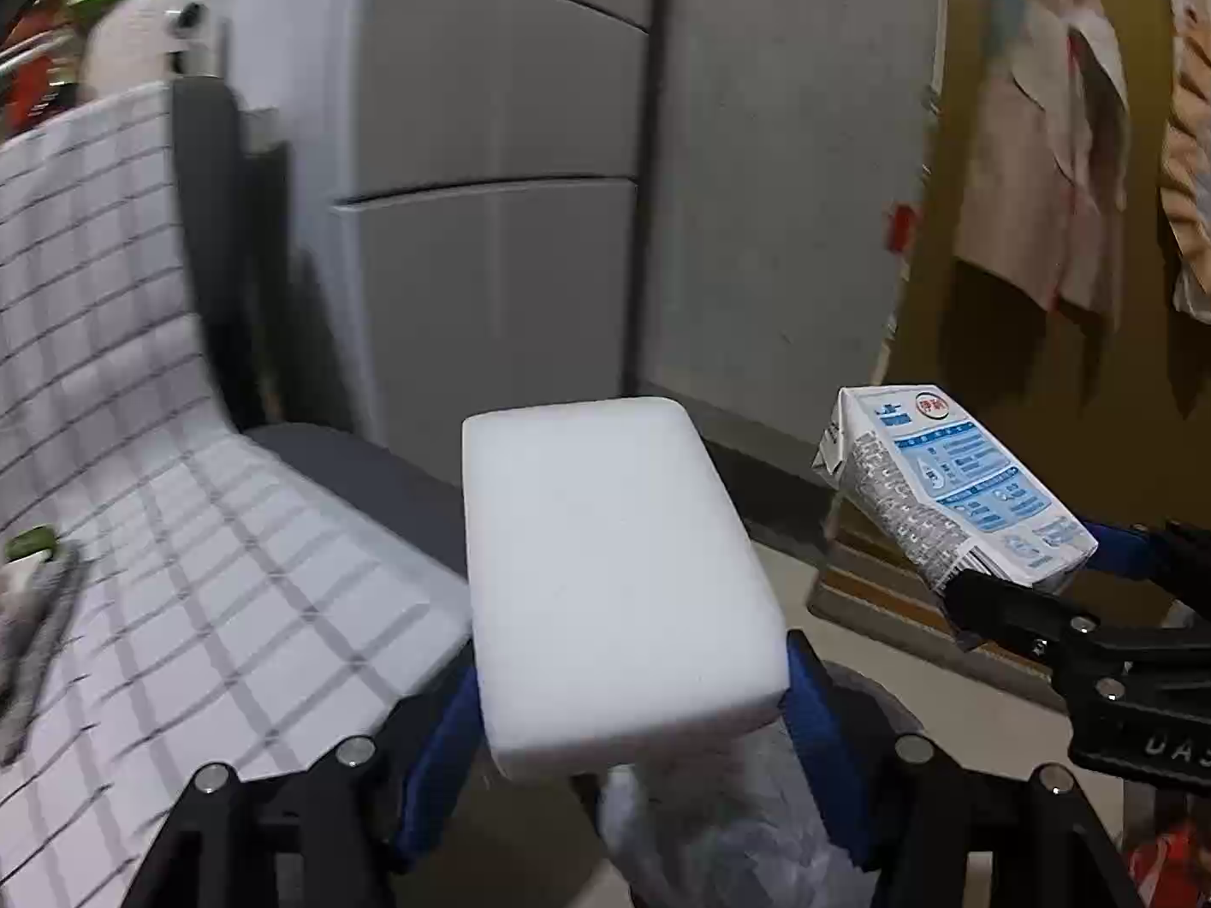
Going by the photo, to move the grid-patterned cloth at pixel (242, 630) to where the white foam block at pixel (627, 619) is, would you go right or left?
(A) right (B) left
A
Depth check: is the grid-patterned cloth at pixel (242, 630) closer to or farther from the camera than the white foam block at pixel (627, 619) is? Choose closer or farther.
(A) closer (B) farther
B
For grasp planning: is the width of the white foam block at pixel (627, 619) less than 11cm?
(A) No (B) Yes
B
